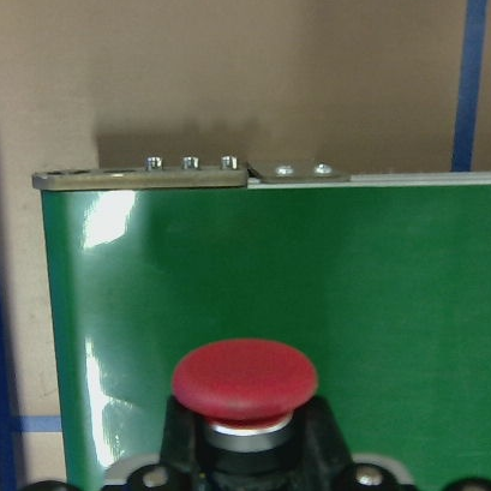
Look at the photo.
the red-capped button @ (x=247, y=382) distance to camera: 5.4 in
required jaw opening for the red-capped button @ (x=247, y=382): 1.4 in
